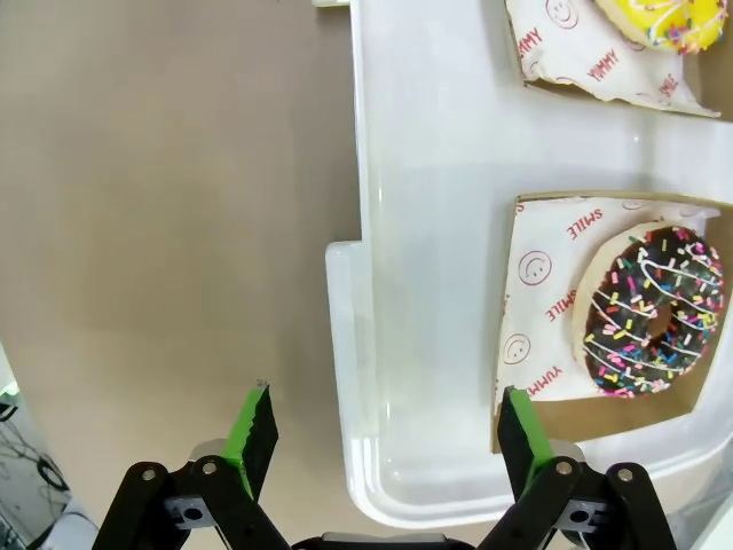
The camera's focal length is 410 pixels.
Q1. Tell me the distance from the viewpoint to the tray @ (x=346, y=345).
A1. approx. 193 millimeters

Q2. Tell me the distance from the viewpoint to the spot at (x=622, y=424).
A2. approx. 203 millimeters

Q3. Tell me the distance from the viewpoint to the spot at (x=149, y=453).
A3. approx. 250 millimeters

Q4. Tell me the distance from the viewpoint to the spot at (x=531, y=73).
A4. approx. 144 millimeters

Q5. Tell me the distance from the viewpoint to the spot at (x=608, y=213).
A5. approx. 181 millimeters

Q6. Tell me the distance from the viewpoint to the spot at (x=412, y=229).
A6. approx. 186 millimeters

